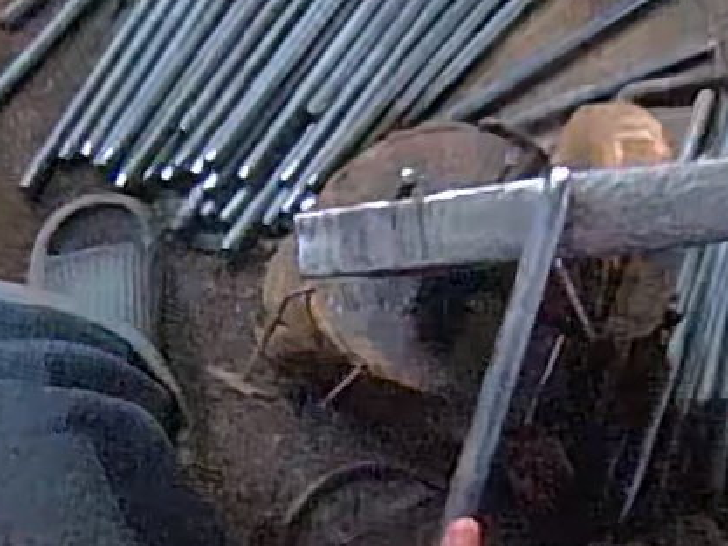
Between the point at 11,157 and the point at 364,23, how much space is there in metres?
0.330

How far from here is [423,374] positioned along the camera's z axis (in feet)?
2.257

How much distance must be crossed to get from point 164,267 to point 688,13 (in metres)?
0.529

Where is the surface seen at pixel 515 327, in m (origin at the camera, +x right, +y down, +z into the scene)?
(0.076, 0.027, 0.532)

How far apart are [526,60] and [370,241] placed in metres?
0.460

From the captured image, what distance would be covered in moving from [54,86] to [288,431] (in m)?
0.367

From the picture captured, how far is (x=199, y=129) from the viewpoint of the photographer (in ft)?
2.827

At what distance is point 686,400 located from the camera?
2.792 ft

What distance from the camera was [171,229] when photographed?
840 mm

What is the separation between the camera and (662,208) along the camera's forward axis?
0.541 m

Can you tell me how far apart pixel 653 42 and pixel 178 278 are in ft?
1.568

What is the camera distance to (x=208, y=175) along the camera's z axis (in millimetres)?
848

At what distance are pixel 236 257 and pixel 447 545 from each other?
15.83 inches

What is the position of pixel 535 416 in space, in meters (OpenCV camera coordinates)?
(0.135, 0.114, 0.839)

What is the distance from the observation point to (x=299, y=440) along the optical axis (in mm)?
834

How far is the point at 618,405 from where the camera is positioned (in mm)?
846

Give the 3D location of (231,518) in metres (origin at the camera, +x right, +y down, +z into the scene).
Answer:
(-0.106, 0.196, 0.812)

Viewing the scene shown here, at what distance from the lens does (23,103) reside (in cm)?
88.2
